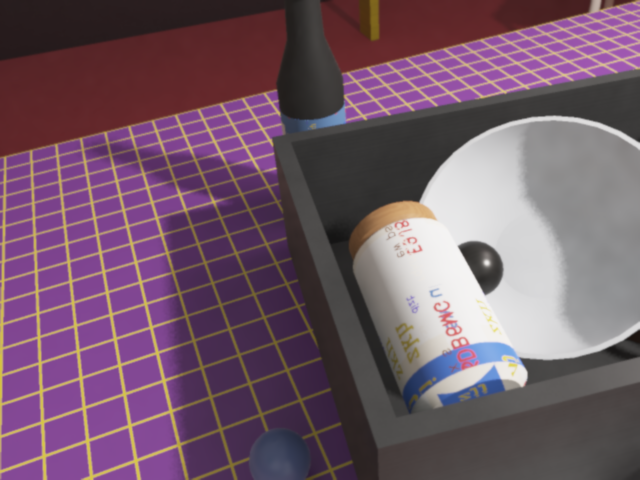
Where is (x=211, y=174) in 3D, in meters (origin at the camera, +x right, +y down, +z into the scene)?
(-0.122, -0.074, 0.705)

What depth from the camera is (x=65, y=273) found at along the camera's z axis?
595mm

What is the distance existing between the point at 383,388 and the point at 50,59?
2.73 meters

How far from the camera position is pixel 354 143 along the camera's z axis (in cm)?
52.9

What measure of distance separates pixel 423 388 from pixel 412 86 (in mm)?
586

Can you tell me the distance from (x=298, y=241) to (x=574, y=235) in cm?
20.0

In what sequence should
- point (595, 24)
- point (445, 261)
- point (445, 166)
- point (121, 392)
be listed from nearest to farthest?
point (445, 261)
point (445, 166)
point (121, 392)
point (595, 24)

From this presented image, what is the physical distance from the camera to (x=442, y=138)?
0.55m

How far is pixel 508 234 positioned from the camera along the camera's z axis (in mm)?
463

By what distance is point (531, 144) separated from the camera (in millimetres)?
452

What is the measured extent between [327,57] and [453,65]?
0.39 m

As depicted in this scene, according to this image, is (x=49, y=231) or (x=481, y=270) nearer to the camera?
(x=481, y=270)

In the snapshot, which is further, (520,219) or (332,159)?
(332,159)

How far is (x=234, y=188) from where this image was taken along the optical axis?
2.233ft

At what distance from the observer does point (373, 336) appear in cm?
50.1

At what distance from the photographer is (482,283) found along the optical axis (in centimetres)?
41.8

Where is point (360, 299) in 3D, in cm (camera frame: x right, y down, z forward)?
(3.4, 5.1, 53.4)
